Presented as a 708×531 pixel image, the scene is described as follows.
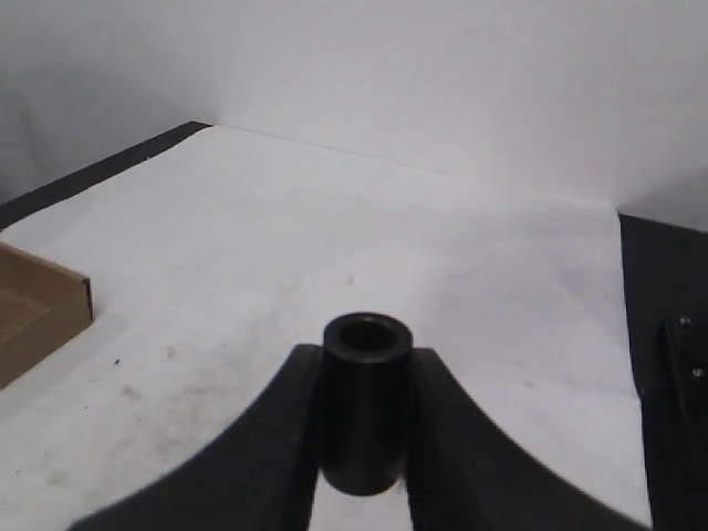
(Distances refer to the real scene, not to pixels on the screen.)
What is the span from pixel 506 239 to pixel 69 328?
42.7 cm

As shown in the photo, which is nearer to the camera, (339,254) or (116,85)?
(339,254)

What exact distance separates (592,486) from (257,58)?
65.8cm

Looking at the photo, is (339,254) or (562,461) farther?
(339,254)

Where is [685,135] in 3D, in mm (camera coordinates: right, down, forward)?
(365, -118, 610)

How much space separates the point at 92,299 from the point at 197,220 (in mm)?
157

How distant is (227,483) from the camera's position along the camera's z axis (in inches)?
2.66

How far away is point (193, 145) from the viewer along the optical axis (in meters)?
0.793

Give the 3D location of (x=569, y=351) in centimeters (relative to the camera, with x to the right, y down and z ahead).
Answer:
(17.3, 8.9, 44.5)

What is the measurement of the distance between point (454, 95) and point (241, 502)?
2.202 feet

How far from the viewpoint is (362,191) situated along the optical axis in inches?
26.92

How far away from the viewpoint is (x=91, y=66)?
0.891 m

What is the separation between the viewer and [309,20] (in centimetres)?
71.2

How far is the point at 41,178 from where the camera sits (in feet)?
3.548

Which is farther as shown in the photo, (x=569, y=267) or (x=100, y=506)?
(x=569, y=267)

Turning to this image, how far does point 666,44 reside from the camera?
1.870 feet

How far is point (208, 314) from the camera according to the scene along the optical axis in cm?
45.9

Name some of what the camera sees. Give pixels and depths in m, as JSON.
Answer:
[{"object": "black sleeve", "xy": [365, 404], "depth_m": 0.104}]
